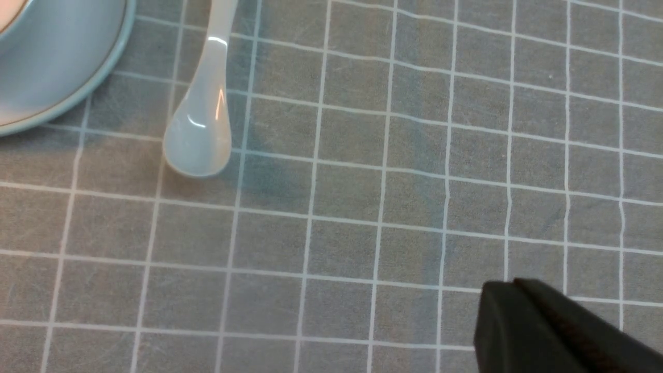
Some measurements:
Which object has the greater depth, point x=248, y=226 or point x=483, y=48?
point x=483, y=48
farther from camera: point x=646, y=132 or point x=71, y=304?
point x=646, y=132
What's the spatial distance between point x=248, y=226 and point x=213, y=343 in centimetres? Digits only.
7.5
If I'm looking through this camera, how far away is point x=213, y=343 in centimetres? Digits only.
28.9
